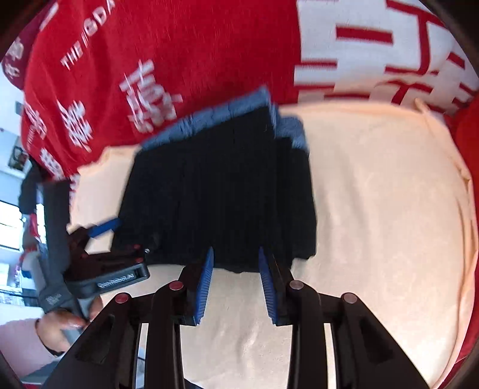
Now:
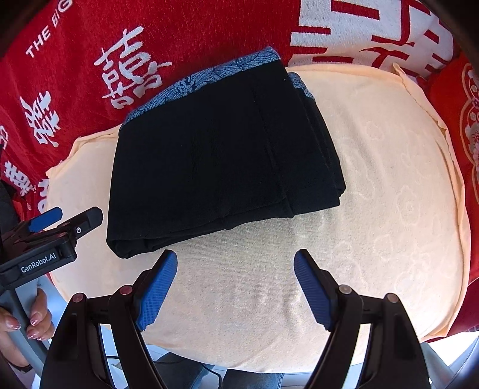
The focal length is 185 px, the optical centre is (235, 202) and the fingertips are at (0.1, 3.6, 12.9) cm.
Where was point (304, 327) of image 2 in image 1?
[253, 370]
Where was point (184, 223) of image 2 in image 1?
[166, 256]
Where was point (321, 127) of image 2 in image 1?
[296, 182]
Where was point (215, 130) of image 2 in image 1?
[198, 177]
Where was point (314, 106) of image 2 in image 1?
[300, 157]
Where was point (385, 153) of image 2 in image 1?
[384, 212]
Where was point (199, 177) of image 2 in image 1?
[179, 217]
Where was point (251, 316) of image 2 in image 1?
[208, 345]
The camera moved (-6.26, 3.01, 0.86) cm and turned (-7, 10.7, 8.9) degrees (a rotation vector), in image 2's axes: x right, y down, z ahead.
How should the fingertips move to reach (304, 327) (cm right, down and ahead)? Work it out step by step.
In image 1: (253, 370)
Lens distortion: noticeable, but triangulation still works here
With the camera's turn undone = (253, 370) rotated by (7, -10.7, -8.9) degrees = (240, 329)
Parallax in x = 240 - 304 = -64 px
Pixels from centre = 240 - 235 = 5 px
Depth = (focal length × move right - pixels from centre × move ahead) / parallax = (185 × (-6.26) - 5 × 0.86) / (-64) = (-1158.1 - 4.3) / (-64) = -1162.4 / (-64) = 18.2 cm
Right of the camera ≈ 8.8 cm
Down from the camera ≈ 15.8 cm
From the fingertips = (right, down, depth) - fingertips = (8.8, 15.8, 18.2) - (0.1, 3.6, 12.9) = (8.7, 12.2, 5.3) cm
Between the fingers? no
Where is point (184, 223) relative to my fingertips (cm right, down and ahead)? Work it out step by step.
In image 1: (166, 256)
Lens distortion: too large to triangulate
Estimated depth ≈ 17.2 cm
Right of the camera = (x - centre x) × depth / focal length = (184 - 235) × 17.2 / 185 = -4.7 cm
Down from the camera = (y - centre y) × depth / focal length = (223 - 202) × 17.2 / 185 = 2.0 cm
From the fingertips = (right, down, depth) - fingertips = (-4.7, 2.0, 17.2) - (0.1, 3.6, 12.9) = (-4.8, -1.6, 4.3) cm
Between the fingers? no
